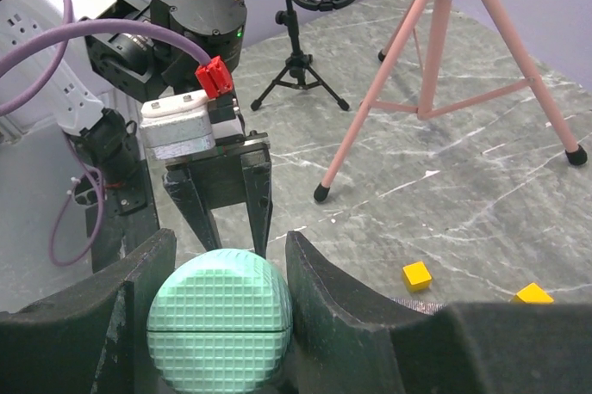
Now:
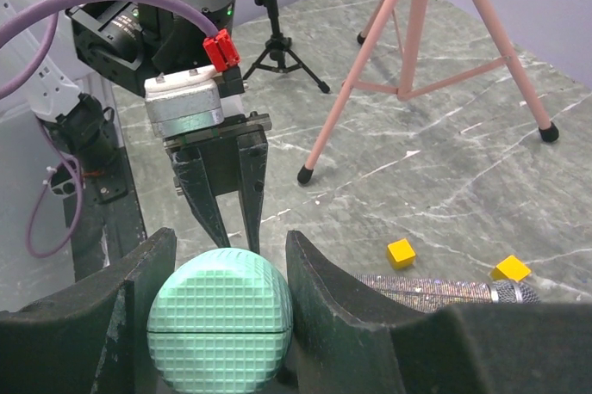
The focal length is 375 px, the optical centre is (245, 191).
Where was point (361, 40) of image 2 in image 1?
[382, 57]
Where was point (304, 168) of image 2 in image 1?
[321, 185]
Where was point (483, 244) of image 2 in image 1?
[504, 270]
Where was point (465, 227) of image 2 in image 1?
[485, 251]
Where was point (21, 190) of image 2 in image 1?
[46, 199]
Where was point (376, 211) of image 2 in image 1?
[392, 231]
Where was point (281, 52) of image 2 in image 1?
[301, 69]
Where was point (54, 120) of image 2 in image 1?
[78, 134]
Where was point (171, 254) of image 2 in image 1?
on the gripper
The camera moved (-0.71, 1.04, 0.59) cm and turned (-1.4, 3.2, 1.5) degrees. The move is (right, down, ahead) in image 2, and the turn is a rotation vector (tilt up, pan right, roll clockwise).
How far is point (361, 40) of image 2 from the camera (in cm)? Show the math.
Same point in image 1: (382, 57)
Lens distortion: small
Without the rotation = (382, 57) rotated by (1.4, -3.2, -1.5) degrees = (356, 46)
Shift in y = 46 - 40 = 6 px, too small to triangulate
Estimated depth ~ 72.0 cm
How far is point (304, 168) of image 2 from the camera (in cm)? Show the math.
Same point in image 1: (321, 185)
Lens distortion: small
Without the rotation = (321, 185) rotated by (1.4, -3.2, -1.5) degrees = (299, 174)
Shift in y = 174 - 168 = 6 px, too small to triangulate
Estimated depth ~ 55.5 cm
